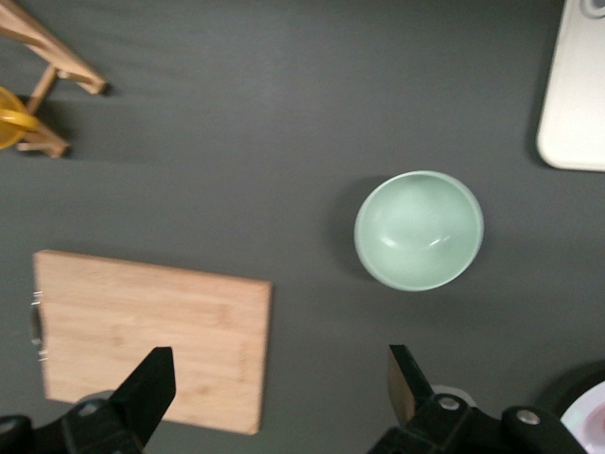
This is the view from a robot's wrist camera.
Question: how much further does the gripper need to advance to be level with the cutting board @ [108, 309]
Answer: 13.6 inches.

Question: Is the cutting board @ [108, 309] located at the right of the gripper, in this picture?
Answer: No.

